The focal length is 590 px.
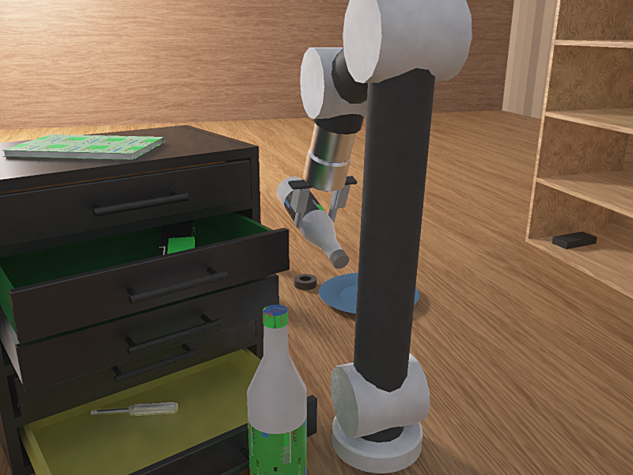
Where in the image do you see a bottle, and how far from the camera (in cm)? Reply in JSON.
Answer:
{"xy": [315, 225], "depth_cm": 105.6}

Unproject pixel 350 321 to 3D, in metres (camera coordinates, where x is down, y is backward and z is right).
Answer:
(0.189, -1.329, 0.078)

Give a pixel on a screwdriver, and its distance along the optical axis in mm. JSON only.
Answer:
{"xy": [140, 409], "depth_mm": 964}

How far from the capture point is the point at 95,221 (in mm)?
811

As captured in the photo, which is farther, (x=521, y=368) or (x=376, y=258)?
(x=521, y=368)

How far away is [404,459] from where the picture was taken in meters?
0.87

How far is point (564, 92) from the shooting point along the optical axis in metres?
1.69

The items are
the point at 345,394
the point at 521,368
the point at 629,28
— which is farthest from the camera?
the point at 629,28

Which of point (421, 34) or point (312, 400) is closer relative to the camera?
point (421, 34)

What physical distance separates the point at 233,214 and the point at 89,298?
32.6 cm

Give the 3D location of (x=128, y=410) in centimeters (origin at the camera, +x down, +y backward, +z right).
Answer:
(28.3, -96.4, -30.8)

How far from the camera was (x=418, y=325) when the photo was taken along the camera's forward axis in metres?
1.31

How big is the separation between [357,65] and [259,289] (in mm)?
381

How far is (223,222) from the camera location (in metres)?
1.03

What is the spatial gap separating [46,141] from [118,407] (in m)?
0.45

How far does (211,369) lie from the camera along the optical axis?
3.621 feet

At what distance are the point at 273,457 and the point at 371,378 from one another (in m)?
0.19

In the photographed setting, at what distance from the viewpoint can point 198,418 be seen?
96.5 centimetres

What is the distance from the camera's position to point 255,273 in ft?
2.84
